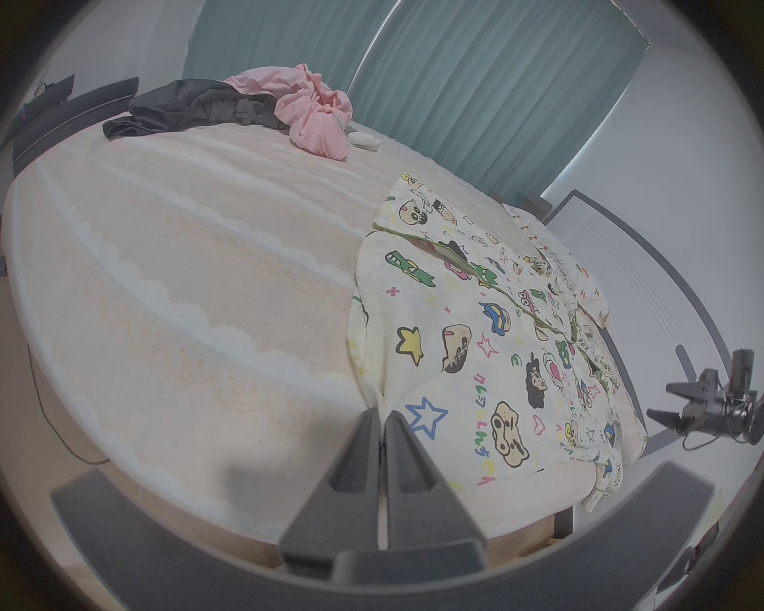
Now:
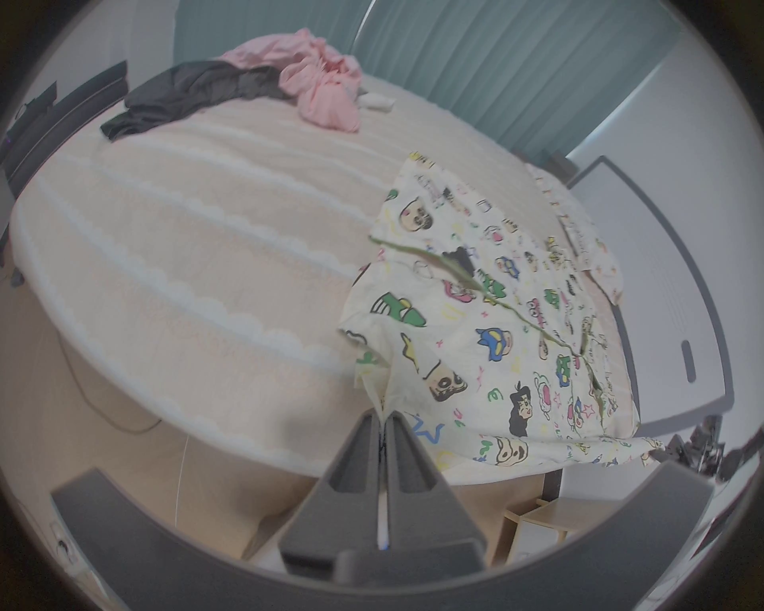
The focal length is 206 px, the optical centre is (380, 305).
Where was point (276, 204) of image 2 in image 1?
[254, 204]
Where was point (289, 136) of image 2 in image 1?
[277, 155]
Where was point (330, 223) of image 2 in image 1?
[310, 225]
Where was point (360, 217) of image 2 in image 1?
[344, 225]
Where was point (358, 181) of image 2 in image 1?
[343, 196]
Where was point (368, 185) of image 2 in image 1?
[353, 200]
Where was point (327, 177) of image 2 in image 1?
[311, 189]
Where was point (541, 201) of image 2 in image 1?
[521, 235]
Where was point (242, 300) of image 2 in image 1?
[193, 288]
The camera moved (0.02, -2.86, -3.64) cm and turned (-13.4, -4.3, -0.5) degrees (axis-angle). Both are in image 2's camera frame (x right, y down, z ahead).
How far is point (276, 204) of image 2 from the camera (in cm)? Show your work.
Same point in image 1: (254, 204)
Lens distortion: too large to triangulate
Estimated depth ≈ 17.4 cm
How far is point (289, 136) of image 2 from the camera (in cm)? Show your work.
Same point in image 1: (277, 155)
Lens distortion: too large to triangulate
Estimated depth ≈ 23.3 cm
